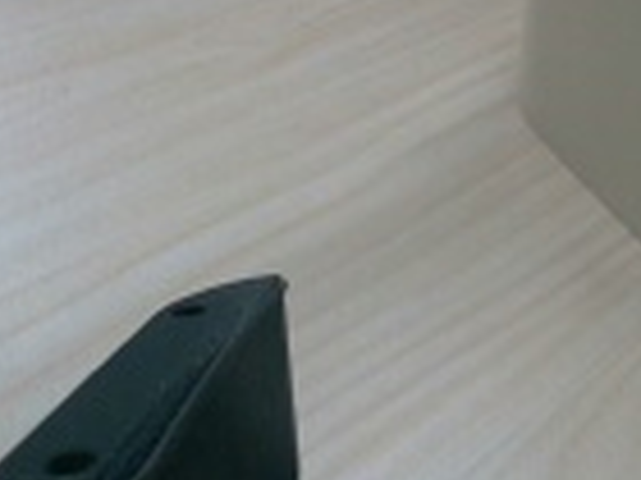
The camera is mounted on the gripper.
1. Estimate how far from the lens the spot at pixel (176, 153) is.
around 27.7 cm
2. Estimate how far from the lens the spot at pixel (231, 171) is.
around 27.3 cm
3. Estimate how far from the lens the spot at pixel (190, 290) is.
around 24.8 cm
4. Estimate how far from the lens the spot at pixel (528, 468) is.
around 21.2 cm
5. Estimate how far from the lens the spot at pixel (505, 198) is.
around 26.4 cm
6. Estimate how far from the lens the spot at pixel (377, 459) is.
around 21.5 cm
